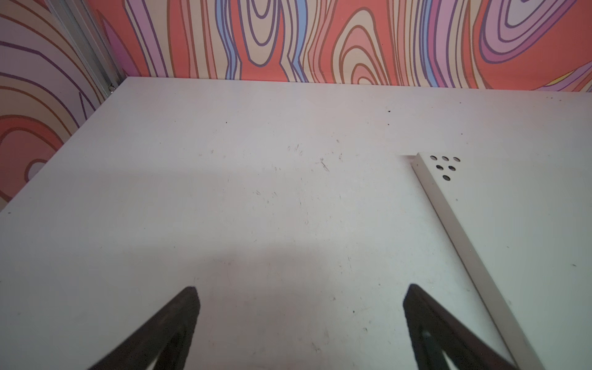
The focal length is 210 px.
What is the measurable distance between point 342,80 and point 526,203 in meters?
0.34

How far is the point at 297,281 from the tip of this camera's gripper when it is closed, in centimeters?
7.5

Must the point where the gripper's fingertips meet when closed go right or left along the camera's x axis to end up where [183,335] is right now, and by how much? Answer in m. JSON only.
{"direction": "left", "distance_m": 0.045}

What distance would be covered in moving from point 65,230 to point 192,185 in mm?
105

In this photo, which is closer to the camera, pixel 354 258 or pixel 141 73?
pixel 354 258

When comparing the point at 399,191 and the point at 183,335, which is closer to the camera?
the point at 183,335

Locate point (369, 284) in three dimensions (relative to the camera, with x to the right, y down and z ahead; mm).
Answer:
(59, 77, 167)

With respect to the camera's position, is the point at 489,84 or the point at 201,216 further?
the point at 489,84

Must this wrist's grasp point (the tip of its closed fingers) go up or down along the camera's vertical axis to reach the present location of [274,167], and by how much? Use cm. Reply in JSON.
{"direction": "up", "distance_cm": 6.7}

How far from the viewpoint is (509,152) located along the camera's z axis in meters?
0.30

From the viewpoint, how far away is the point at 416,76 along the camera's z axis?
1.448ft

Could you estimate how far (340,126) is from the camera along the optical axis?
30.8 cm

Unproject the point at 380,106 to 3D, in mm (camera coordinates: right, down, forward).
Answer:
(142, -120, 352)

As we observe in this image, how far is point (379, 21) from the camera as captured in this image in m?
0.37

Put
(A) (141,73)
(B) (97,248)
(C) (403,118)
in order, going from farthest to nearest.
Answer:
(A) (141,73) > (C) (403,118) > (B) (97,248)

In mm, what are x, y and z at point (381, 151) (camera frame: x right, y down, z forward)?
(113, -38, 277)

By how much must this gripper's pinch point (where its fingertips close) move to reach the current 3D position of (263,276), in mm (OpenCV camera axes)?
(-26, 20, 72)

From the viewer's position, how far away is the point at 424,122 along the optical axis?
0.33 m

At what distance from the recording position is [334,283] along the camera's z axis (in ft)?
0.54

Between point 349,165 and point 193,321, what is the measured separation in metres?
0.21

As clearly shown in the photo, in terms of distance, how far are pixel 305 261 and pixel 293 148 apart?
0.457ft

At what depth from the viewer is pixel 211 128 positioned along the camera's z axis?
0.927 feet

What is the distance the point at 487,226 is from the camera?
19.4 cm

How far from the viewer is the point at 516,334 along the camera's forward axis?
0.485ft

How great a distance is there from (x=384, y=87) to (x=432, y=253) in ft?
1.04

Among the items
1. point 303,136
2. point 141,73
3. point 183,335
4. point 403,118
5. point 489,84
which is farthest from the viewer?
point 489,84

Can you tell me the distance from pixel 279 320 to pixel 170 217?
0.427 ft
